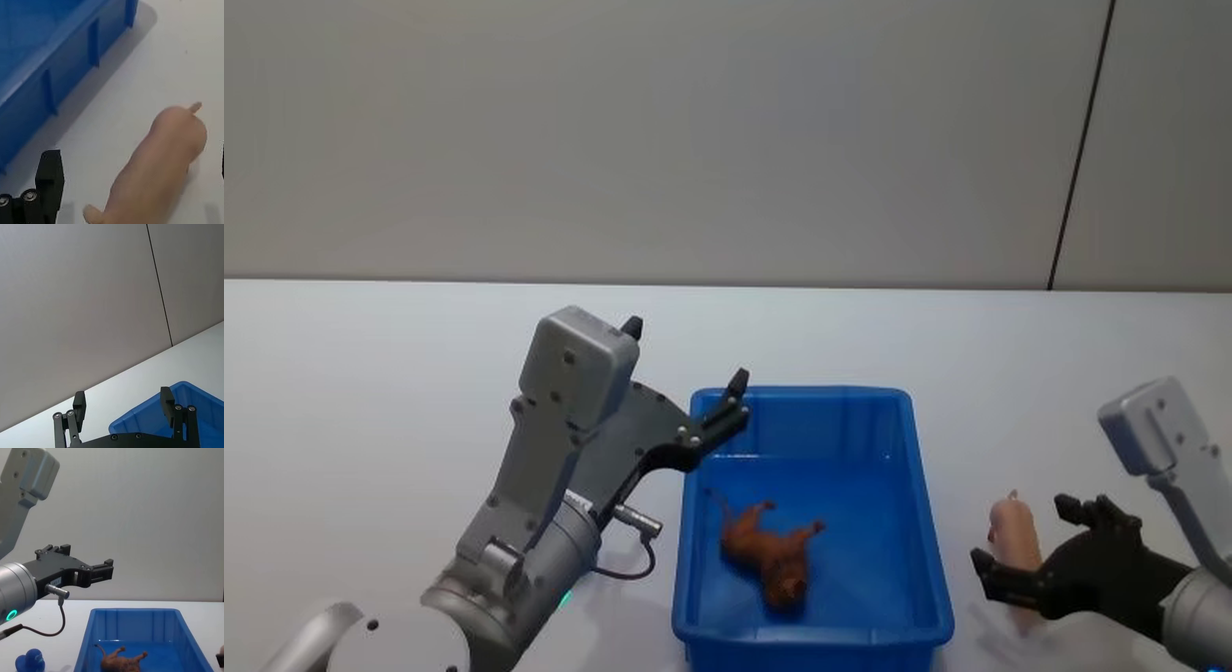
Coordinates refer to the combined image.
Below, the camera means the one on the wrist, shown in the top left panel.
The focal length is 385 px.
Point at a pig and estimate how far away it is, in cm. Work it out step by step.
Location: (157, 169)
Opposite edges: (129, 160), (178, 199)
Apparent span = sqrt((178 - 129)^2 + (199 - 160)^2) = 63 px
Actual span ≈ 3.1 cm
Depth = focal length * actual span / apparent span = 385 * 3.1 / 63 = 18.9 cm
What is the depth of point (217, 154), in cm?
24.0
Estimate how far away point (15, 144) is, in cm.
21.3
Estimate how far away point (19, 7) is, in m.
0.296
